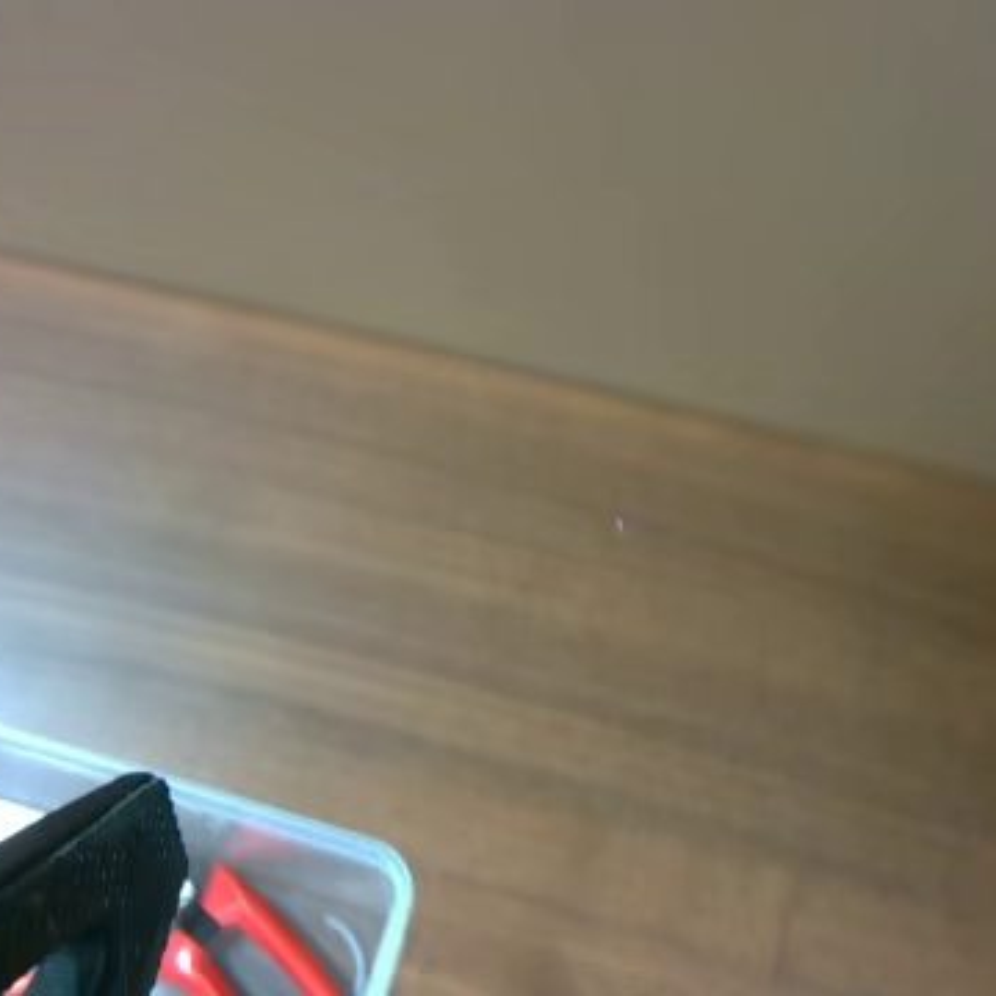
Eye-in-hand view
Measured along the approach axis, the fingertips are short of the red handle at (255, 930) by 22.0 cm.
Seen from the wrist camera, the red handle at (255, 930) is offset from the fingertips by 16.8 cm left.
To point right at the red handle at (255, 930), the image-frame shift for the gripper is down.
